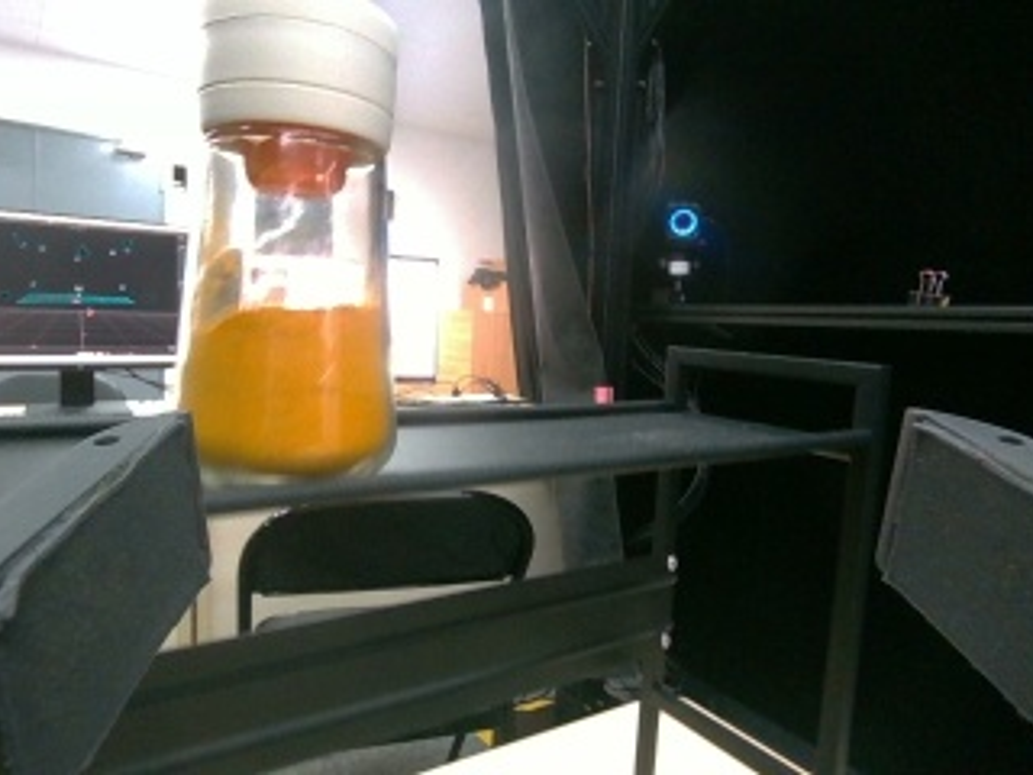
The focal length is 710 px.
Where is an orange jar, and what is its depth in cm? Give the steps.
Pixel: (292, 256)
Endpoints: (201, 242), (382, 242)
Size in pixels = 382 - 201 = 181 px
Real size ≈ 5.4 cm
Distance = focal length × real size / size in pixels = 710 × 5.4 / 181 = 21.2 cm
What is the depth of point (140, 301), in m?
1.70
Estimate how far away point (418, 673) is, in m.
0.30
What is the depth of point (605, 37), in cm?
159.1
